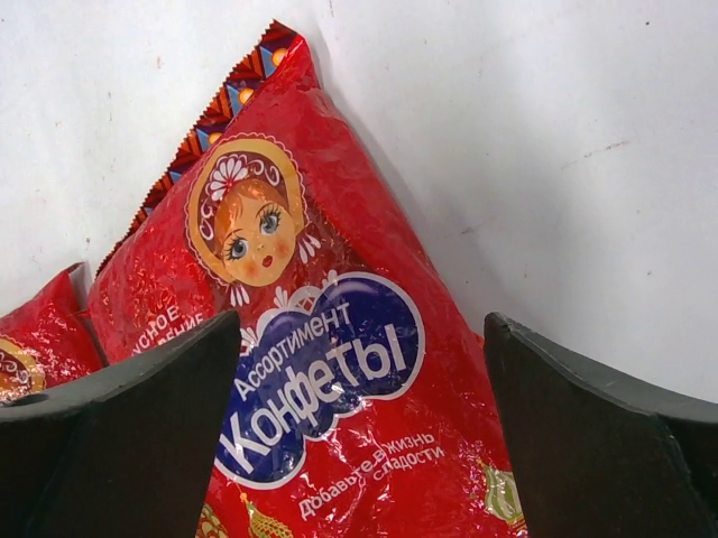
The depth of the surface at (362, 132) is 0.21 m.
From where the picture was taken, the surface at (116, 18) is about 0.27 m away.
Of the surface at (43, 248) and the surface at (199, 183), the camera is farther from the surface at (43, 248).
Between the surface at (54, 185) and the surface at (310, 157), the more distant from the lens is the surface at (54, 185).
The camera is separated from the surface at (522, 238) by 0.18 m.
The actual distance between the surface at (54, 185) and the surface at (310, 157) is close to 0.25 m.
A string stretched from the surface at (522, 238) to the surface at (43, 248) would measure 0.34 m.
